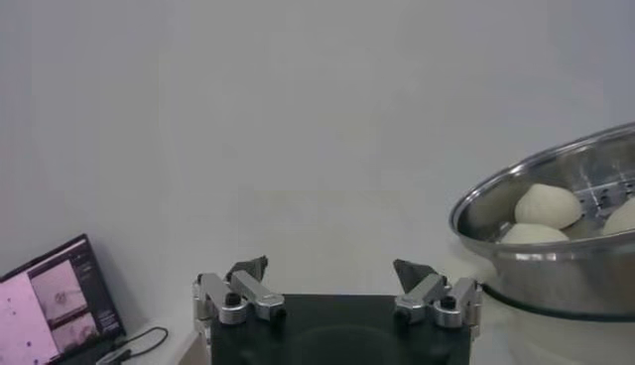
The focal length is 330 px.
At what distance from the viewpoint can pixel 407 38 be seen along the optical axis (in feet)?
2.172

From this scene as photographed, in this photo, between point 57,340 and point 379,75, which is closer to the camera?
point 379,75

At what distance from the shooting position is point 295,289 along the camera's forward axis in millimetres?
754

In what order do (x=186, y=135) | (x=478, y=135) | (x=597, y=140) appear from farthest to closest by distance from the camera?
(x=186, y=135)
(x=478, y=135)
(x=597, y=140)

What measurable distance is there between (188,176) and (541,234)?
67.1 centimetres

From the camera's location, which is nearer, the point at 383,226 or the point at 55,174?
the point at 383,226

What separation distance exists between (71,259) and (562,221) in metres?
0.952

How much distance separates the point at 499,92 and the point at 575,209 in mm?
330

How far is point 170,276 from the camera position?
78.0cm

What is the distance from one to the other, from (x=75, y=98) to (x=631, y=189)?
3.390ft

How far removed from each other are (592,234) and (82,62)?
38.55 inches

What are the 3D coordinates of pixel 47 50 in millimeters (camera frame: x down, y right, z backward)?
(-313, -616, -739)

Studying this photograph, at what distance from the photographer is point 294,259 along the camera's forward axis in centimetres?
74.6

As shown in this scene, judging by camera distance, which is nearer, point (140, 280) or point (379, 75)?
point (379, 75)

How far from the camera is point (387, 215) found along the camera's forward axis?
28.12 inches

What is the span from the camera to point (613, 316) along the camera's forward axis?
261 millimetres

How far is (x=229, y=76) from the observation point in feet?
2.322

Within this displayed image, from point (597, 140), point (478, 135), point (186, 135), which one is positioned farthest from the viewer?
point (186, 135)

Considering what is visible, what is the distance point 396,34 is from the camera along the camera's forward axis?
663 mm

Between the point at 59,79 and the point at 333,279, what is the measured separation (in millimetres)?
778

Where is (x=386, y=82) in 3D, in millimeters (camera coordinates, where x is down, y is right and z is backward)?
(-218, 143, -678)

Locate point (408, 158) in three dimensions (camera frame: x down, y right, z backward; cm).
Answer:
(-6.3, 19.3, -69.5)

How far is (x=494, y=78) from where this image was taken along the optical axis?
0.656m
